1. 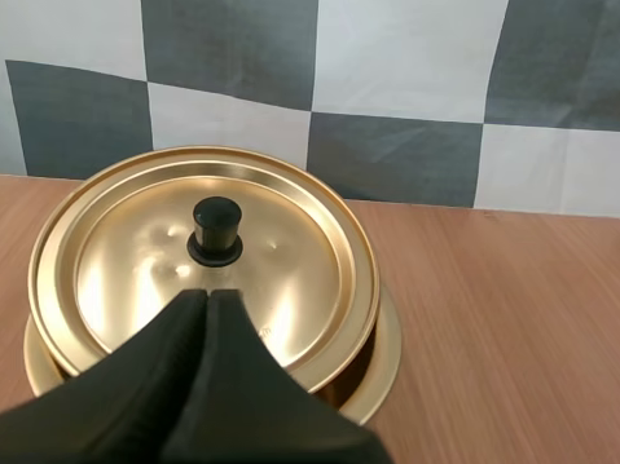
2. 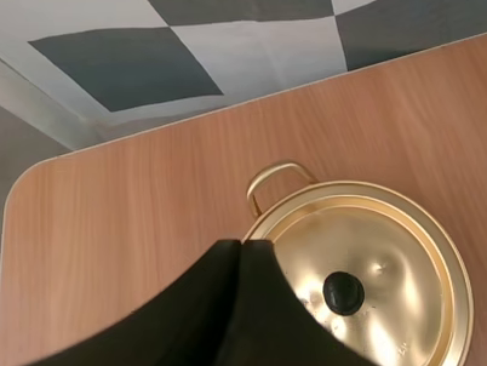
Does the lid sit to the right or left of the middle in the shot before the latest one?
left
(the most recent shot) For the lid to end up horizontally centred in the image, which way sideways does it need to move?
left
